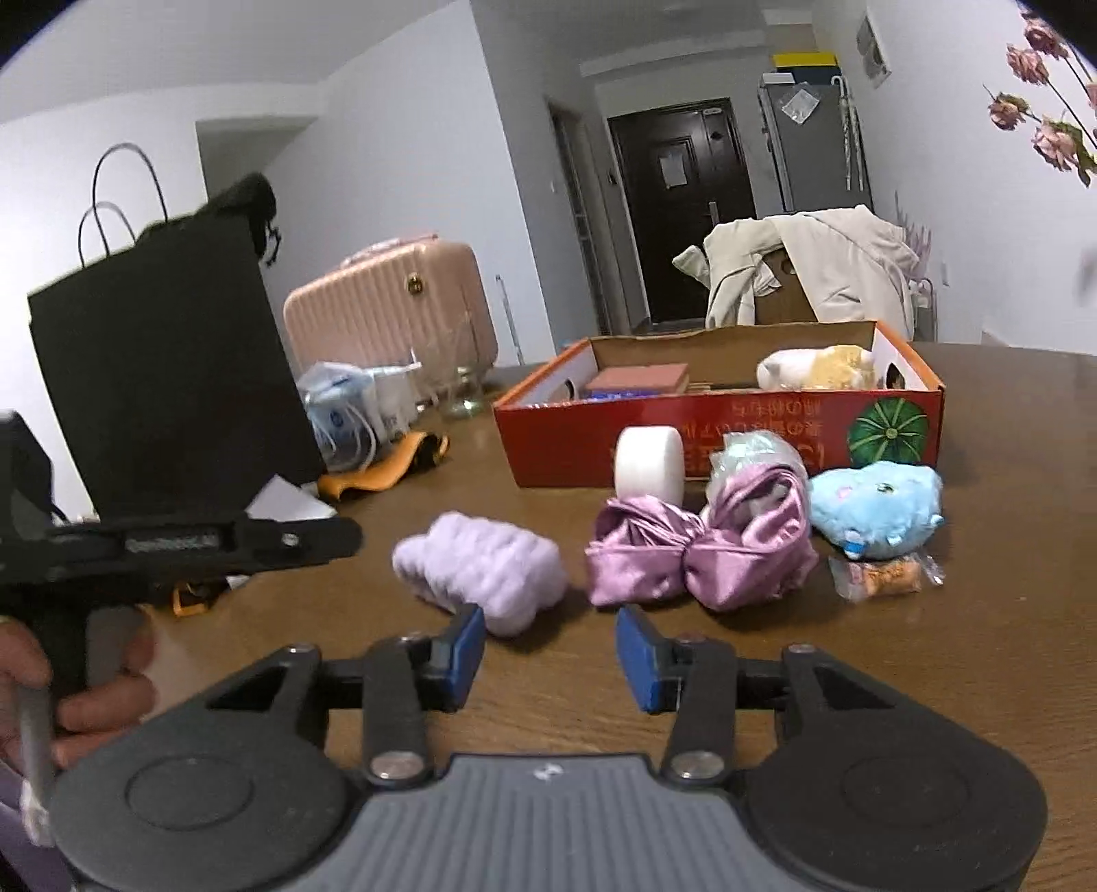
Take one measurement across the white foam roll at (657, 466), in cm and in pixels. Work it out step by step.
True span: about 4.4 cm
Opposite edges: (613, 466), (684, 466)
Span in pixels = 684 - 613 = 71 px
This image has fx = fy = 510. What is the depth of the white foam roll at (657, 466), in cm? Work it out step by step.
Depth = focal length * true span / span in pixels = 510 * 4.4 / 71 = 31.6 cm
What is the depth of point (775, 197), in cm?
363.7
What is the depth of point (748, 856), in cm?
3.8
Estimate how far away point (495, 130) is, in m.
2.341
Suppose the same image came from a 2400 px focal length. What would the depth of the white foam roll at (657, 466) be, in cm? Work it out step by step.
Depth = focal length * true span / span in pixels = 2400 * 4.4 / 71 = 148.7 cm
